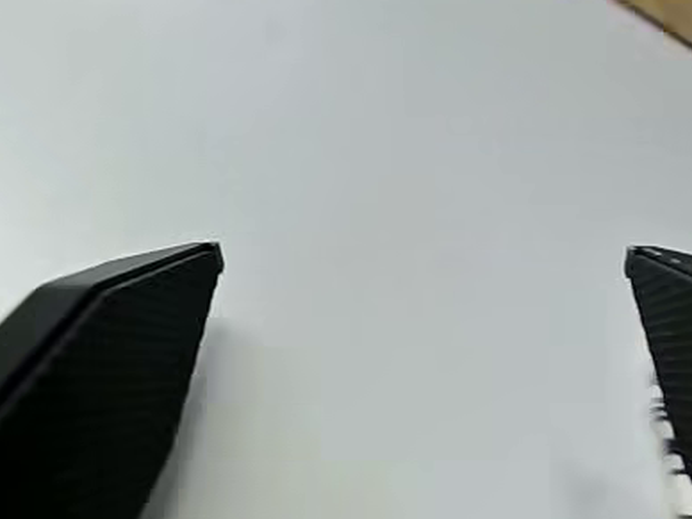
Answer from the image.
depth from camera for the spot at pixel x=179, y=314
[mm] 88 mm
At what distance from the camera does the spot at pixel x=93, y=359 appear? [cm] 7.0 cm
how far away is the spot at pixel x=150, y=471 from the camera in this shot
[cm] 8.5 cm
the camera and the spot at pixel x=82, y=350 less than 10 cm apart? yes
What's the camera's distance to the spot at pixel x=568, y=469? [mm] 117 mm
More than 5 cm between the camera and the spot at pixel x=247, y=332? yes
